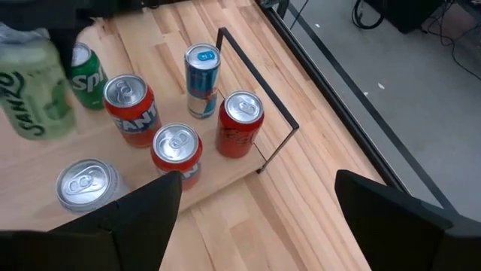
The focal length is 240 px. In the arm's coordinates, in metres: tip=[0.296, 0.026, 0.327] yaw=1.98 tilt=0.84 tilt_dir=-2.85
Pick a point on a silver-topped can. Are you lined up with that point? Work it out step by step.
Silver-topped can: pixel (86, 187)
Spot straight below the gripper: (217, 239)
Error right in the picture: about -0.154 m
Error up in the picture: about 0.036 m
Picture right, in the arm's axes = (cos(yaw), sin(yaw)) = (cos(1.98), sin(1.98)) = (-0.398, 0.917)
Picture up, in the arm's axes = (-sin(yaw), cos(yaw)) = (-0.917, -0.398)
Move = error right * picture right + error up * picture up = -0.154 * (-0.398, 0.917) + 0.036 * (-0.917, -0.398) = (0.028, -0.156) m
Goal = tip + move = (0.296, 0.026) + (0.028, -0.156) = (0.324, -0.130) m
Length of the move = sqrt(0.028^2 + (-0.156)^2) = 0.158 m
Lined up (within 0.02 m)? 0.158 >= 0.02, so no
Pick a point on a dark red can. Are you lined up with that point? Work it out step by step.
Dark red can: pixel (240, 123)
Spot straight below the gripper: (217, 239)
Error right in the picture: about 0.015 m
Error up in the picture: about 0.133 m
Picture right, in the arm's axes = (cos(yaw), sin(yaw)) = (cos(1.98), sin(1.98)) = (-0.398, 0.917)
Picture up, in the arm's axes = (-sin(yaw), cos(yaw)) = (-0.917, -0.398)
Move = error right * picture right + error up * picture up = 0.015 * (-0.398, 0.917) + 0.133 * (-0.917, -0.398) = (-0.128, -0.039) m
Goal = tip + move = (0.296, 0.026) + (-0.128, -0.039) = (0.168, -0.013) m
Length of the move = sqrt((-0.128)^2 + (-0.039)^2) = 0.134 m
Lined up (within 0.02 m)? 0.134 >= 0.02, so no
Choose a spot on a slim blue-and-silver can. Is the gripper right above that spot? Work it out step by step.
Slim blue-and-silver can: pixel (201, 79)
Spot straight below the gripper: (217, 239)
Error right in the picture: about -0.044 m
Error up in the picture: about 0.209 m
Picture right, in the arm's axes = (cos(yaw), sin(yaw)) = (cos(1.98), sin(1.98)) = (-0.398, 0.917)
Picture up, in the arm's axes = (-sin(yaw), cos(yaw)) = (-0.917, -0.398)
Move = error right * picture right + error up * picture up = -0.044 * (-0.398, 0.917) + 0.209 * (-0.917, -0.398) = (-0.174, -0.124) m
Goal = tip + move = (0.296, 0.026) + (-0.174, -0.124) = (0.122, -0.098) m
Length of the move = sqrt((-0.174)^2 + (-0.124)^2) = 0.214 m
Lined up (within 0.02 m)? 0.214 >= 0.02, so no
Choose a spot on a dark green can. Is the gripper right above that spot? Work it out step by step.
Dark green can: pixel (86, 75)
Spot straight below the gripper: (217, 239)
Error right in the picture: about -0.233 m
Error up in the picture: about 0.235 m
Picture right, in the arm's axes = (cos(yaw), sin(yaw)) = (cos(1.98), sin(1.98)) = (-0.398, 0.917)
Picture up, in the arm's axes = (-sin(yaw), cos(yaw)) = (-0.917, -0.398)
Move = error right * picture right + error up * picture up = -0.233 * (-0.398, 0.917) + 0.235 * (-0.917, -0.398) = (-0.123, -0.307) m
Goal = tip + move = (0.296, 0.026) + (-0.123, -0.307) = (0.173, -0.281) m
Length of the move = sqrt((-0.123)^2 + (-0.307)^2) = 0.331 m
Lined up (within 0.02 m)? 0.331 >= 0.02, so no
